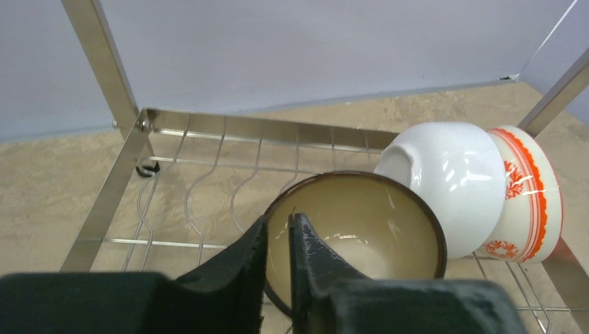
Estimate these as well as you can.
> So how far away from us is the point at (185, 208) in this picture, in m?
0.295 m
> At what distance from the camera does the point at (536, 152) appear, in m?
0.203 m
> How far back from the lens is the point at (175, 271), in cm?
8.0 cm
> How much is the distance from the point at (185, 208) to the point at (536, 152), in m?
0.295 m
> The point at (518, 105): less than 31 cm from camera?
No
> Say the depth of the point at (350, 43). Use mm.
431 mm
